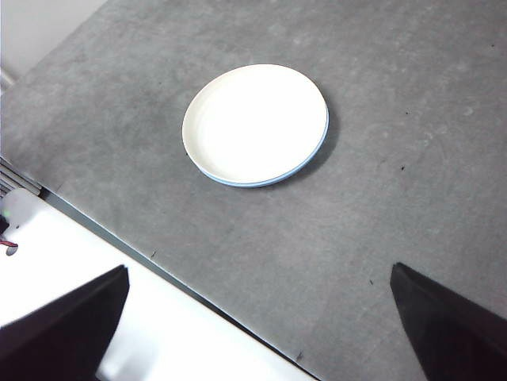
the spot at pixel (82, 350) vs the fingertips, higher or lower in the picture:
lower
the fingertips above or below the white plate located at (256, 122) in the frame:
below
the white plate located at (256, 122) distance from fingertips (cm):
41.5
